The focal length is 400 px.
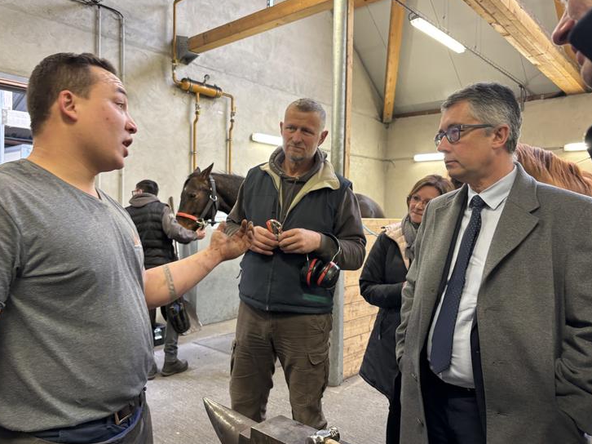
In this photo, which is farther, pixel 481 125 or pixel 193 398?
pixel 193 398

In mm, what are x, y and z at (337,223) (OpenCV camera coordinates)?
(210, 6, 2059)

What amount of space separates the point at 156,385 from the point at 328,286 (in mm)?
2336

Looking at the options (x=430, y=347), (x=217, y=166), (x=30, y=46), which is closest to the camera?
(x=430, y=347)

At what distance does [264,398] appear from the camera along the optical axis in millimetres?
2029

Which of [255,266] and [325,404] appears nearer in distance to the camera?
[255,266]

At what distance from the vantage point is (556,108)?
29.7 ft

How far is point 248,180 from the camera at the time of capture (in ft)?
7.09

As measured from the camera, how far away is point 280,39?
7.94 metres

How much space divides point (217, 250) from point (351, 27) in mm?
2747

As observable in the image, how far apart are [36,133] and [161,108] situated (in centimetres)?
527

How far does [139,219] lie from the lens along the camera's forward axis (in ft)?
11.7

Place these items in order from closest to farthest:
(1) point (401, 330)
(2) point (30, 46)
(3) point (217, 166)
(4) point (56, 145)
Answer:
(4) point (56, 145) < (1) point (401, 330) < (2) point (30, 46) < (3) point (217, 166)

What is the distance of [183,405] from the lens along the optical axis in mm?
3110

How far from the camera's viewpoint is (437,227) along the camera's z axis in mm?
1564

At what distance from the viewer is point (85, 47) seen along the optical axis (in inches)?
203

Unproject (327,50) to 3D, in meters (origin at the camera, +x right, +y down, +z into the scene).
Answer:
(0.70, -3.83, 9.01)

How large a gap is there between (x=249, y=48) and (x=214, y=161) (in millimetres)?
2265

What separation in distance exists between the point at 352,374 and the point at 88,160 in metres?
3.22

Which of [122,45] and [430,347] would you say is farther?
[122,45]

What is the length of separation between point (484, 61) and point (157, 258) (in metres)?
8.57

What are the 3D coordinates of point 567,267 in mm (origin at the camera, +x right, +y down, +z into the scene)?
(808, 135, 1202)

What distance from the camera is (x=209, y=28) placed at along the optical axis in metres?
6.71
